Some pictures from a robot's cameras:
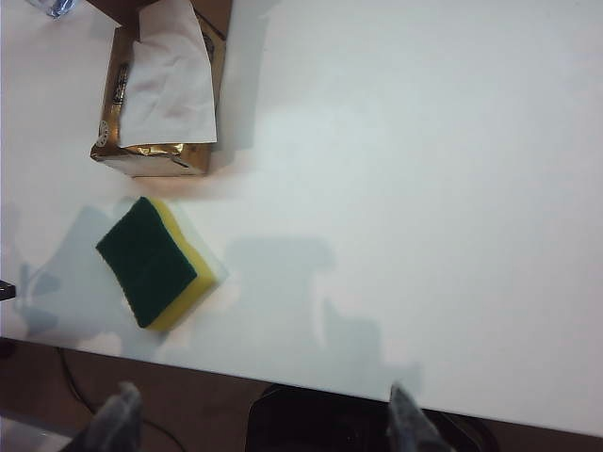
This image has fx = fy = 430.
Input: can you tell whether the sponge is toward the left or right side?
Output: left
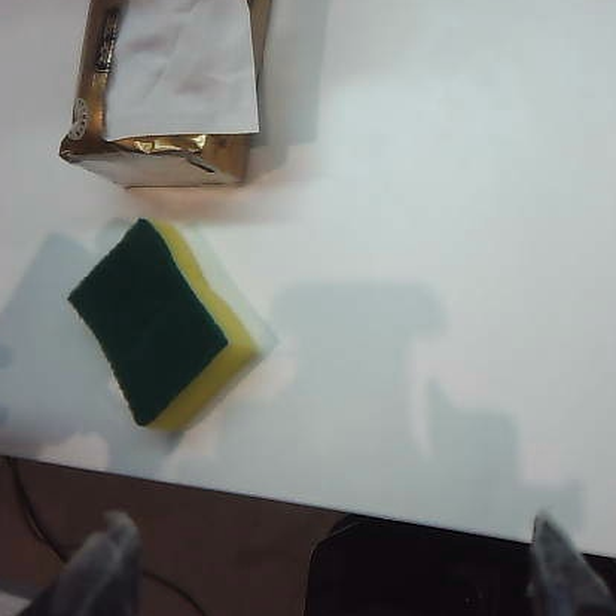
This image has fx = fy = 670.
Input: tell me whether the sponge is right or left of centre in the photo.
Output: left
